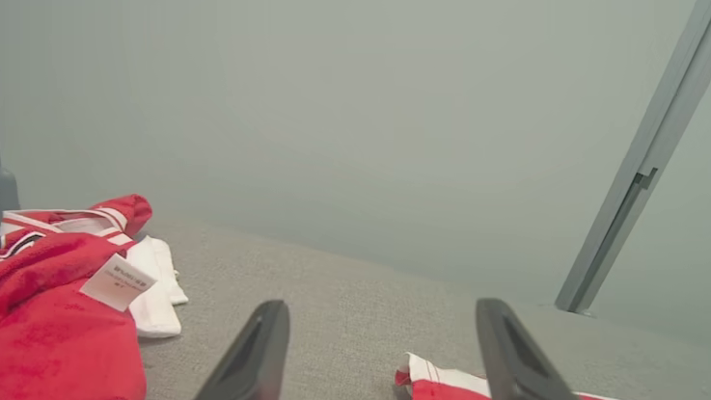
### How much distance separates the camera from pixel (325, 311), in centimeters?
I'd say 36.9 cm.

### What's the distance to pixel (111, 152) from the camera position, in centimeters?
Close to 77.9 cm.

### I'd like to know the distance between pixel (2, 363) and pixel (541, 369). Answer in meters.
Best guess: 0.235 m.

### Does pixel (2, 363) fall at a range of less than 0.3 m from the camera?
Yes

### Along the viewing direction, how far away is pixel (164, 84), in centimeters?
73.9 cm or so.

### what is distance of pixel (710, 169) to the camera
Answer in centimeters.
Its depth is about 68.5 cm.

